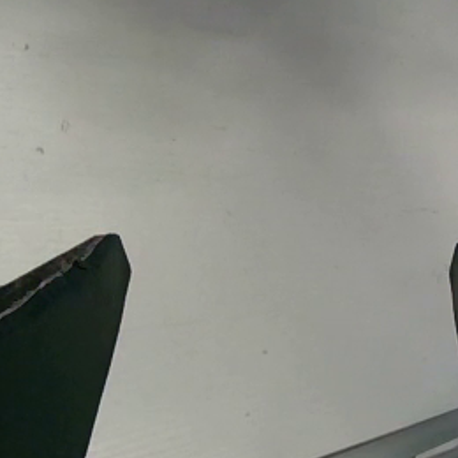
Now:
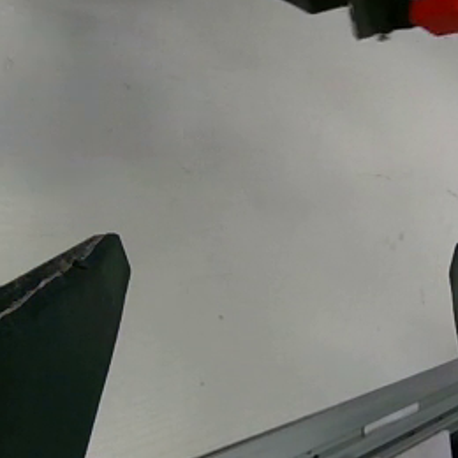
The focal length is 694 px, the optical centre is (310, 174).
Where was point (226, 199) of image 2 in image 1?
[269, 239]
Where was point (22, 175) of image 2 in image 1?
[77, 225]
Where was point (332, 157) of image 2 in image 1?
[375, 194]
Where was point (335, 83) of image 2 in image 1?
[377, 122]
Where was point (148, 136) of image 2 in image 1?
[194, 184]
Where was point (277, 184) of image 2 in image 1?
[320, 222]
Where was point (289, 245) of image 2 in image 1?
[333, 281]
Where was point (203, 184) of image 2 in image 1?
[247, 225]
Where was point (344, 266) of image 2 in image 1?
[389, 299]
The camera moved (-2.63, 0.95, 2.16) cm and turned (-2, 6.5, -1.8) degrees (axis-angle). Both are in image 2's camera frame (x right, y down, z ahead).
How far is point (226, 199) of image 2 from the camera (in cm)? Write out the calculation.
Same point in image 1: (269, 239)
Lens distortion: small
Corrected for the turn = (269, 239) rotated by (2, -6.5, 1.8) degrees = (188, 213)
Disparity in x = 188 - 226 = -38 px
Pixels from centre = 188 - 310 = -122 px
Depth = (focal length * move right - pixels from centre * move ahead) / disparity = (694 * (-2.63) - (-122) * 2.16) / (-38) = (-1825.22 - (-263.52)) / (-38) = -1561.7 / (-38) = 41.1 cm
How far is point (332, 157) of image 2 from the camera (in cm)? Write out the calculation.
Same point in image 1: (375, 194)
Lens distortion: small
Corrected for the turn = (375, 194) rotated by (2, -6.5, 1.8) degrees = (296, 171)
Disparity in x = 296 - 332 = -36 px
Pixels from centre = 296 - 310 = -14 px
Depth = (focal length * move right - pixels from centre * move ahead) / disparity = (694 * (-2.63) - (-14) * 2.16) / (-36) = (-1825.22 - (-30.24)) / (-36) = -1794.98 / (-36) = 49.9 cm
